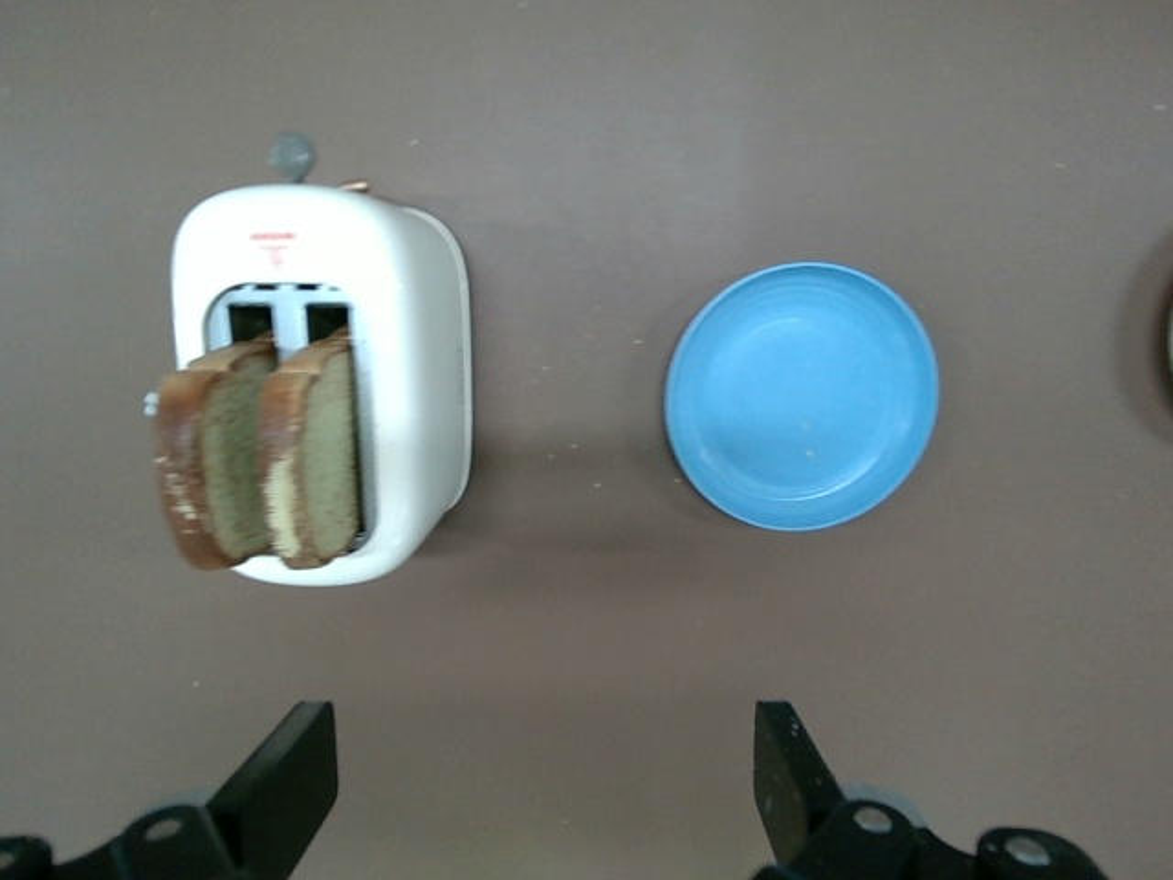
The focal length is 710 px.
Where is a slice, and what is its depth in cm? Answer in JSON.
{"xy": [209, 402], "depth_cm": 32.5}
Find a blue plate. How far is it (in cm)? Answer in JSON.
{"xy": [800, 402], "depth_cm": 53.7}
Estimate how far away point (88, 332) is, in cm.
53.3
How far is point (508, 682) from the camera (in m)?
0.595
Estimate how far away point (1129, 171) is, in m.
0.506
